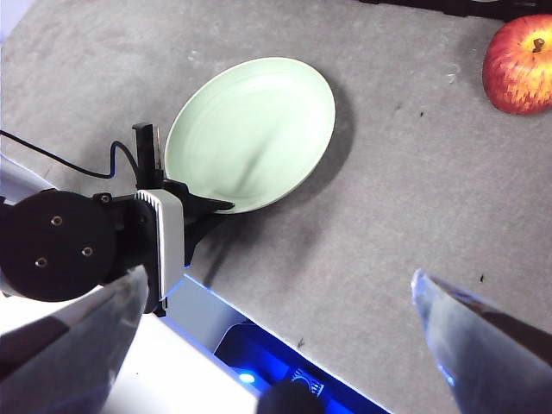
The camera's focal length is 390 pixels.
- Starting from the apple, which way in the image do you go to reach the green plate seen at (252, 134): up or down?
= down
- depth check: moving the green plate seen at (252, 134) to the apple, does it go closer to the camera or farther from it?
= closer
- Is the green plate seen at (252, 134) sitting left or right of the apple in the photo?
= left
